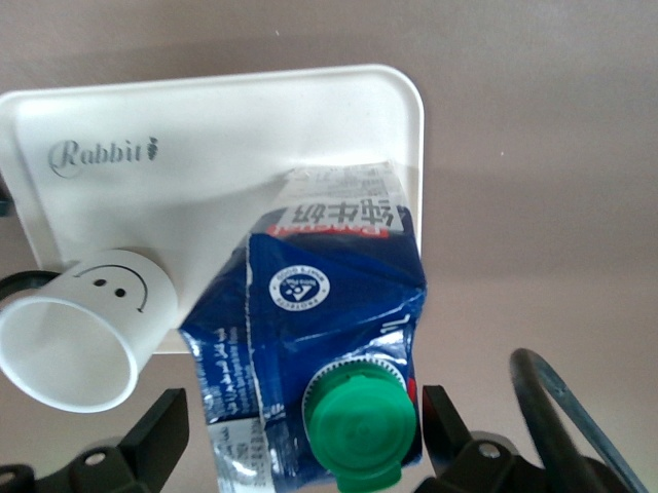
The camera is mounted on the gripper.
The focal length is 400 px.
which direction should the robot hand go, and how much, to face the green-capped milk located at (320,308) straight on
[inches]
0.3 in to the right; 1.9 in up
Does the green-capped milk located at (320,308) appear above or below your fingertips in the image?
above
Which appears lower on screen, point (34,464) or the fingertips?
point (34,464)
